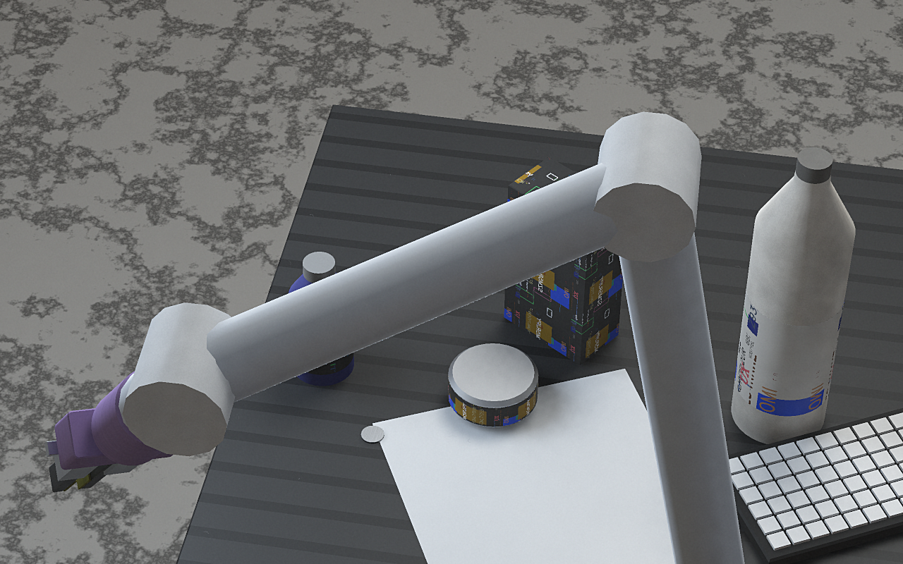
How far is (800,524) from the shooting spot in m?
2.073

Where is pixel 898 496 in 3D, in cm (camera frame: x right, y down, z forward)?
(40.3, 19.4, 209.8)

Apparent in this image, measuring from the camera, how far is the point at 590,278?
2172 mm

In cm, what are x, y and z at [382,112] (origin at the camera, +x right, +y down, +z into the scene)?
(-7.6, -18.4, 252.6)

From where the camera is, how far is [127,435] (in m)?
1.446

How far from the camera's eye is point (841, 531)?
2.068m

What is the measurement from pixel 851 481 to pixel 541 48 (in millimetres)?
2097

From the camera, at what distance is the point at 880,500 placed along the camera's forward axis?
209.2cm

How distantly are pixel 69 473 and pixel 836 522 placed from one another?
78.9 cm

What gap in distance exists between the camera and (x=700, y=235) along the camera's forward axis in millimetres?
2382

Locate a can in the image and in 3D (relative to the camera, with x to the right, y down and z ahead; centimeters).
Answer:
(492, 385), at (3.9, 9.6, 217.1)

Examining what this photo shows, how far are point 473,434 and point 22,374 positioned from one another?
1.488 m

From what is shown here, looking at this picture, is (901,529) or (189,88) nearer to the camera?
(901,529)

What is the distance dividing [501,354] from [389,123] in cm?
41.0

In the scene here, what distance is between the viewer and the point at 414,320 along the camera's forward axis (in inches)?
54.61

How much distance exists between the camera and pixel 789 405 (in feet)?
6.978

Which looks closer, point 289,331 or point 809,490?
point 289,331

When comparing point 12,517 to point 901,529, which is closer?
point 901,529
